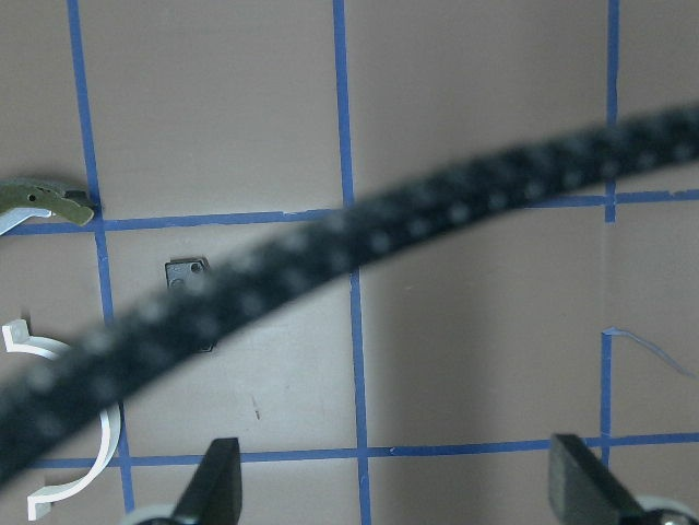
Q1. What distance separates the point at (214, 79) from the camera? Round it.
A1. I'd estimate 46 centimeters.

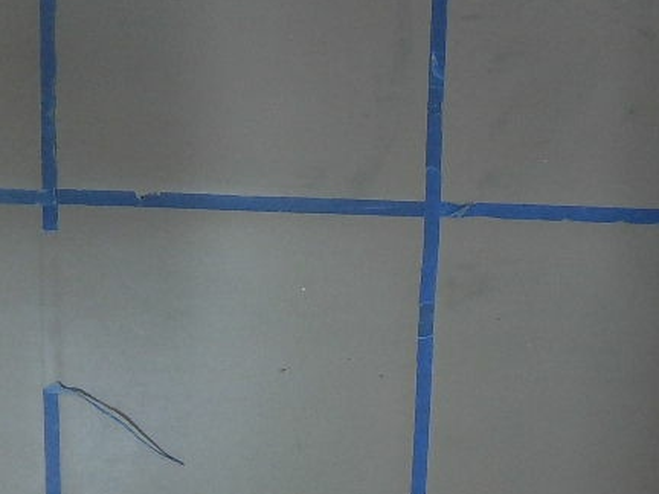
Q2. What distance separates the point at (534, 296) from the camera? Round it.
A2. I'd estimate 46 centimeters.

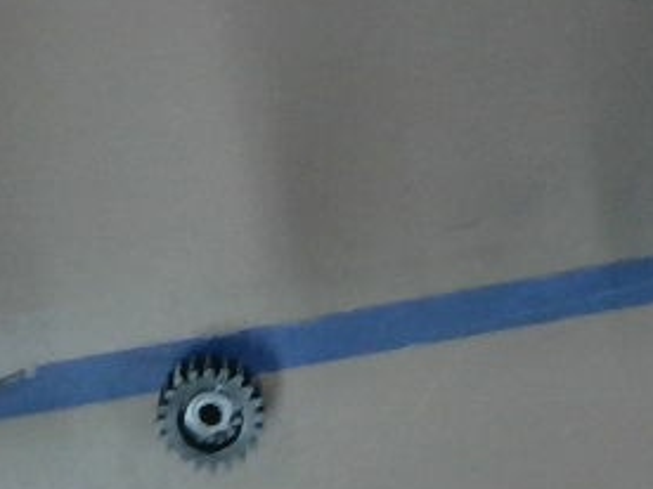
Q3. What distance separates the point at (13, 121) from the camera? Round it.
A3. I'd estimate 21 centimeters.

